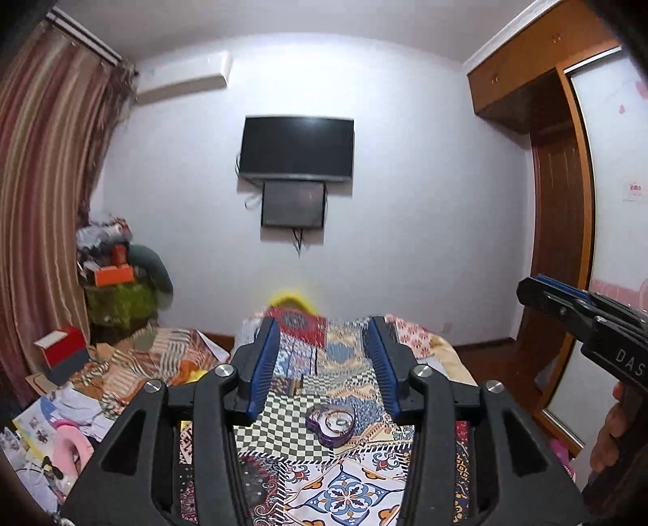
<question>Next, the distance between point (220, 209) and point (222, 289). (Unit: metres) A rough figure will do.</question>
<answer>0.56 m</answer>
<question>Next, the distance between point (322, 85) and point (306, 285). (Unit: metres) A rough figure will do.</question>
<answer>1.46 m</answer>
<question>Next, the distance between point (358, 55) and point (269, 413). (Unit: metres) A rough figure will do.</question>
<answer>2.23 m</answer>
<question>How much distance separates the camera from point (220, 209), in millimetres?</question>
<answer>1562 mm</answer>
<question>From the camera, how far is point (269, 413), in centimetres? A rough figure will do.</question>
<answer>43 cm</answer>
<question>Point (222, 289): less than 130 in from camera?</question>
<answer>yes</answer>
